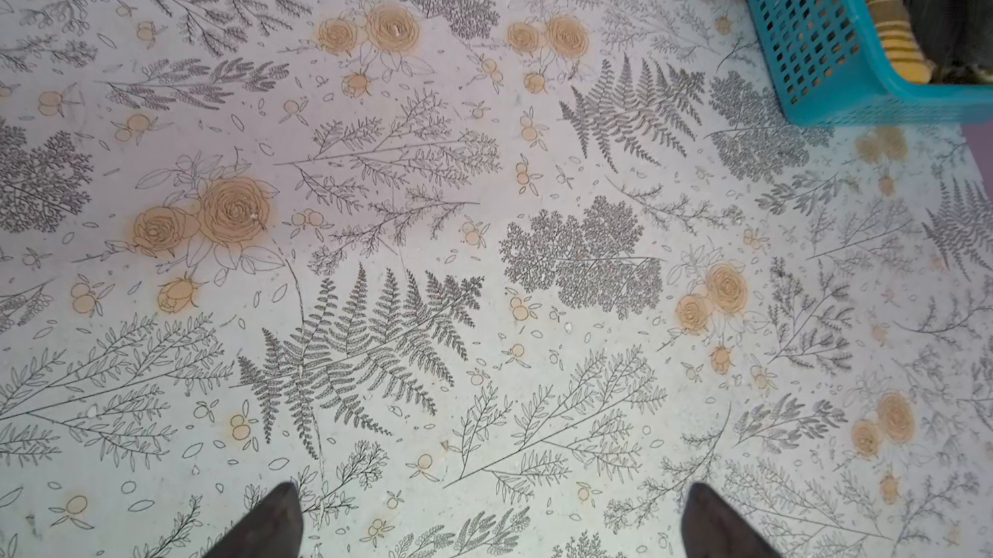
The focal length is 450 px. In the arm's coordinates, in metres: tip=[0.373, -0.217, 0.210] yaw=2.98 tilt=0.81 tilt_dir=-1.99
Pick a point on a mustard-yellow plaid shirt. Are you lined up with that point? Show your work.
Mustard-yellow plaid shirt: pixel (886, 10)
Going straight down, the gripper lands at: (408, 442)
Gap right in the image: about 0.325 m
Gap up in the image: about 0.277 m
Image right, in the arm's axes = (cos(yaw), sin(yaw)) = (cos(2.98), sin(2.98)) = (-0.987, 0.161)
Image up, in the arm's axes = (-sin(yaw), cos(yaw)) = (-0.161, -0.987)
Move = gap right * image right + gap up * image up = 0.325 * (-0.987, 0.161) + 0.277 * (-0.161, -0.987) = (-0.365, -0.221) m
Goal = tip + move = (0.373, -0.217) + (-0.365, -0.221) = (0.008, -0.438) m
Distance to move = sqrt((-0.365)^2 + (-0.221)^2) = 0.427 m
Lined up (within 0.02 m)? 0.427 >= 0.02, so no
